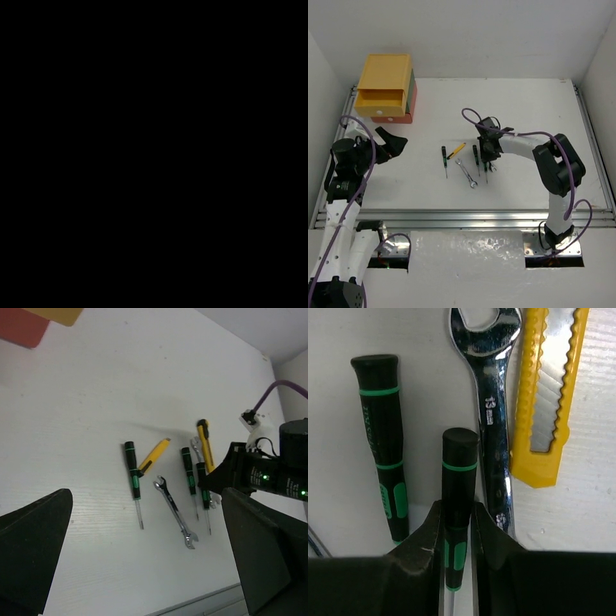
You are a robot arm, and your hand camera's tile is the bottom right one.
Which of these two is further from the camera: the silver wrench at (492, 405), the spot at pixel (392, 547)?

the spot at pixel (392, 547)

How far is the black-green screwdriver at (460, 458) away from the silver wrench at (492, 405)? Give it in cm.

2.7 centimetres

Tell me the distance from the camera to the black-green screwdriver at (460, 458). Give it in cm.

12.5 centimetres

